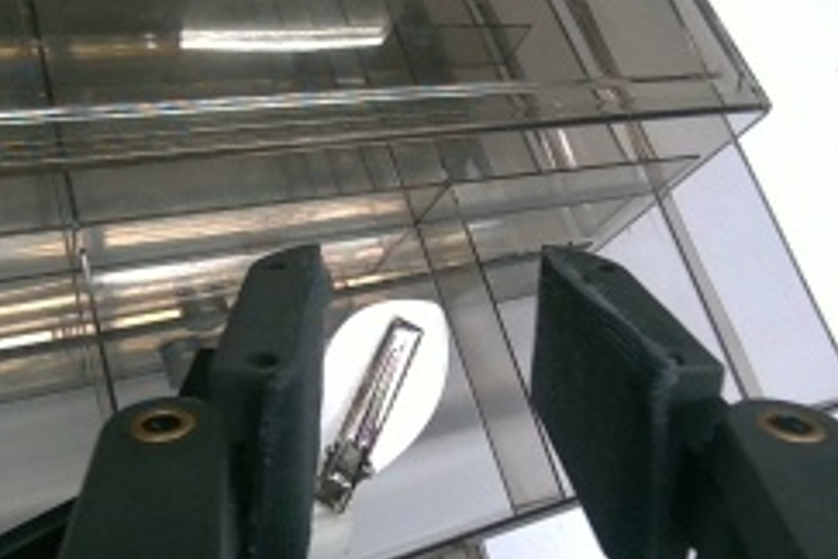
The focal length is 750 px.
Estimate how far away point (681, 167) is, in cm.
18.5
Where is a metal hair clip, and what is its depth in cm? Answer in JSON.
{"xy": [346, 471], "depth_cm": 13.9}
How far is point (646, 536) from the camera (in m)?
0.083
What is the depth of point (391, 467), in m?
0.217
